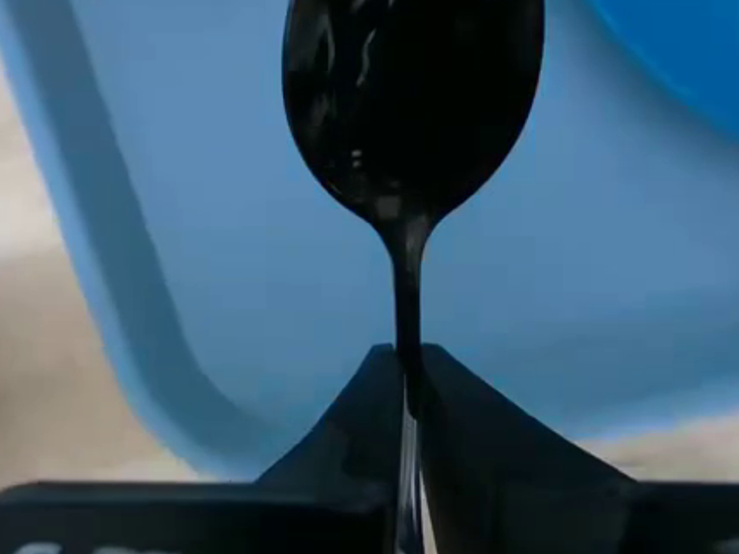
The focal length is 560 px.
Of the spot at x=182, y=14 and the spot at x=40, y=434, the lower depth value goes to the spot at x=182, y=14.
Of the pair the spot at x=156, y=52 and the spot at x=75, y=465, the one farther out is the spot at x=75, y=465.
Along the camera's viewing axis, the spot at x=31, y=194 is 22 cm out.
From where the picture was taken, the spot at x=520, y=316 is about 22 cm away.
